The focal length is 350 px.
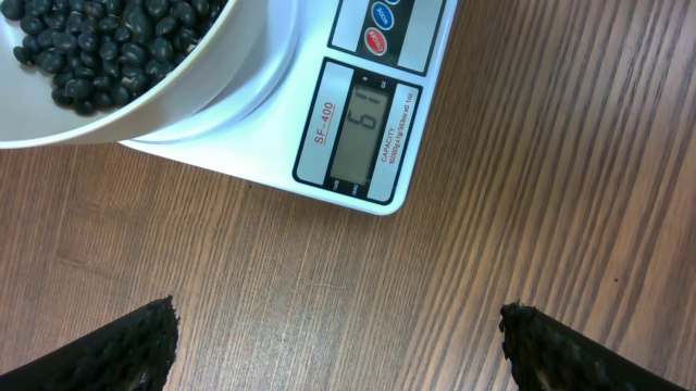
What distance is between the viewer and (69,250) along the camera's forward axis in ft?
0.697

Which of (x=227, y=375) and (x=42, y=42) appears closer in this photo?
(x=42, y=42)

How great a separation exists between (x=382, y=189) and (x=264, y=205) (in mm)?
71

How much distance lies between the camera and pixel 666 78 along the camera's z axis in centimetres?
20.3

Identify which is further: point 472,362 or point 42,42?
point 472,362

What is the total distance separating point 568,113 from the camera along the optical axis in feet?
0.670

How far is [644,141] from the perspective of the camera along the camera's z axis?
0.203 meters

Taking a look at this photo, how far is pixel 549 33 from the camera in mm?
204

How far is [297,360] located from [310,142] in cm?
12.8

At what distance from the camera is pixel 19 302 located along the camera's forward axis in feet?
0.700

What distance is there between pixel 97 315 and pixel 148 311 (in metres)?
0.172

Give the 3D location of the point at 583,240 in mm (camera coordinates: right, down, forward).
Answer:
(137, 26, 204)

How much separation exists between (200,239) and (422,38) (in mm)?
171

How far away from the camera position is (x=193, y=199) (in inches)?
8.27

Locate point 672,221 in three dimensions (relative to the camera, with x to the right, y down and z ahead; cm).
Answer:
(18.8, 1.4, 20.3)

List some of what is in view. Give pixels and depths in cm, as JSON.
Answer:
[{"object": "bowl", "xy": [219, 76], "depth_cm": 13.6}]

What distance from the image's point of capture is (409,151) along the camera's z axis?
0.191 m
